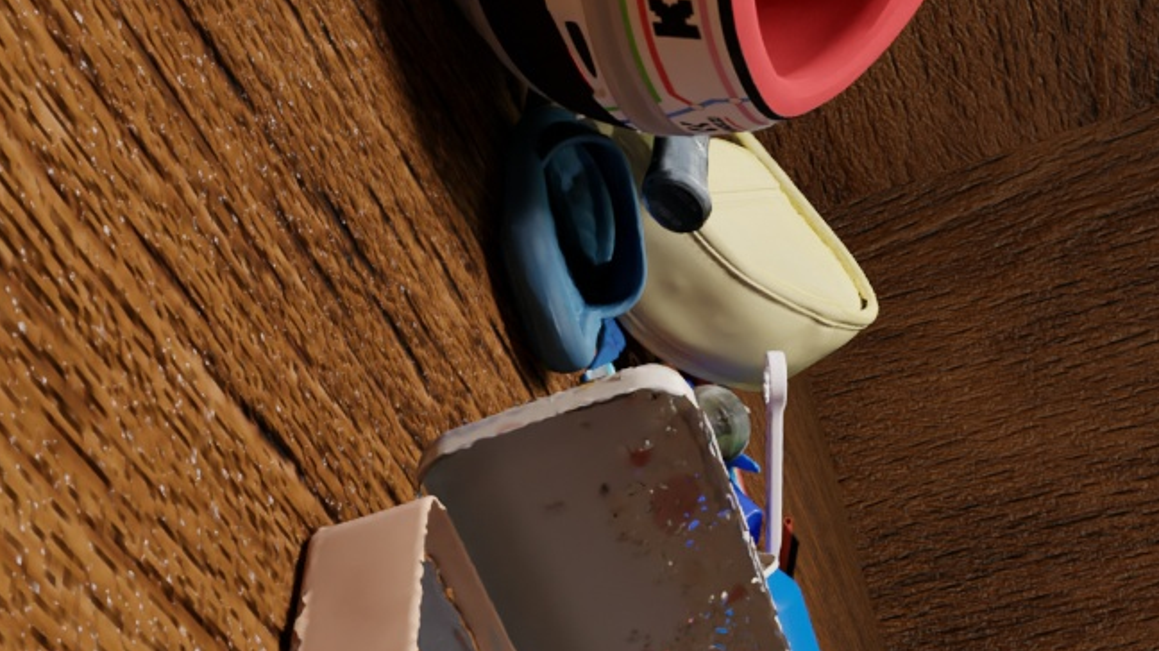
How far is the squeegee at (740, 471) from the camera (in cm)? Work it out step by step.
Edge pixels: (734, 390), (783, 575)
Physical span parallel to the image plane ≈ 10.3 cm
Apparent span = √((783 − 734)² + (575 − 390)²) = 191 px
Focal length ≈ 1640 px
Depth = focal length × physical span / apparent span = 1640 × 10.3 / 191 = 88.4 cm
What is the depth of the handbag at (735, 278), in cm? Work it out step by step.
Edge pixels: (710, 145), (863, 330)
Physical span parallel to the image plane ≈ 14.2 cm
Apparent span = √((863 − 710)² + (330 − 145)²) = 240 px
Depth = focal length × physical span / apparent span = 1640 × 14.2 / 240 = 97.0 cm
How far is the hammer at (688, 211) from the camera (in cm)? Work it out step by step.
Edge pixels: (677, 134), (725, 460)
Physical span parallel to the image plane ≈ 22.3 cm
Apparent span = √((725 − 677)² + (460 − 134)²) = 330 px
Depth = focal length × physical span / apparent span = 1640 × 22.3 / 330 = 110.8 cm
